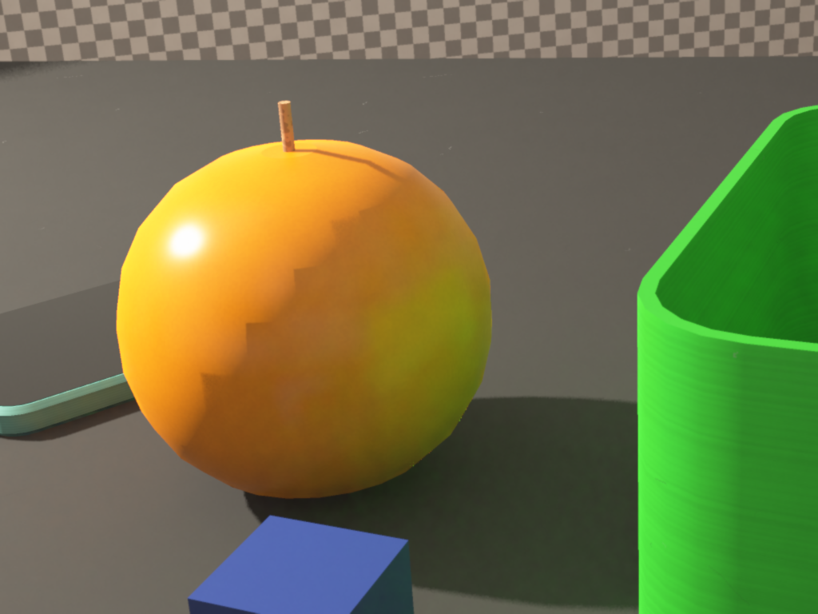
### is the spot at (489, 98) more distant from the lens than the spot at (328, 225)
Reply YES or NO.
YES

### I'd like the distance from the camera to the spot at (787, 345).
Approx. 18.5cm

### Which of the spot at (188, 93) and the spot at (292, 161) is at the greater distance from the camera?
The spot at (188, 93)

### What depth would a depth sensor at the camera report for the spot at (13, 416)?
Approx. 33.0cm

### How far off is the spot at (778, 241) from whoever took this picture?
Approx. 30.3cm

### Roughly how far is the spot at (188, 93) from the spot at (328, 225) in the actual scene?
Approx. 45.4cm

